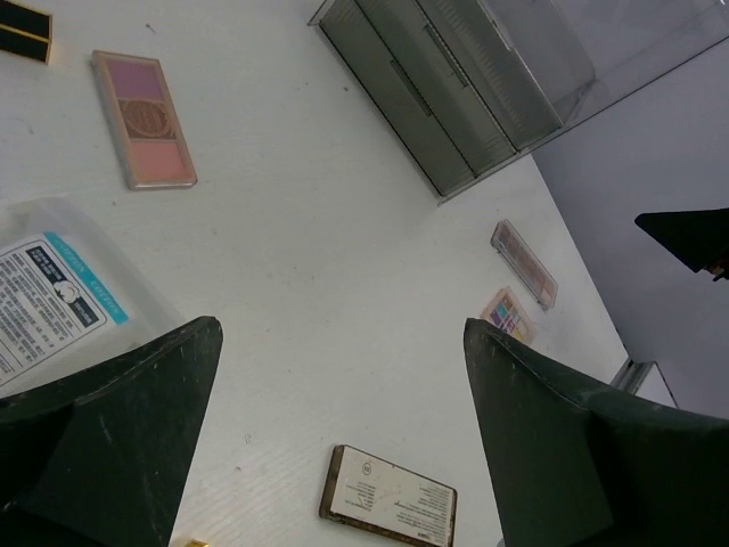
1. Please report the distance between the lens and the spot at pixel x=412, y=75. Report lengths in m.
Approximately 0.469 meters.
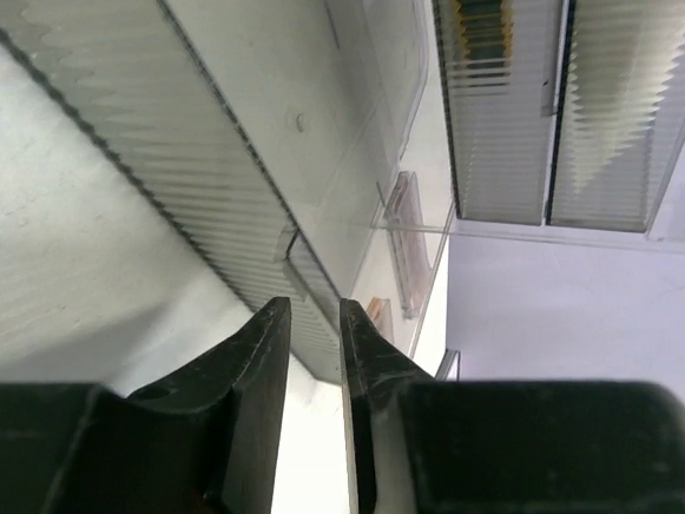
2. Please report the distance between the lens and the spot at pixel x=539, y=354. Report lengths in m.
Approximately 0.668 meters.
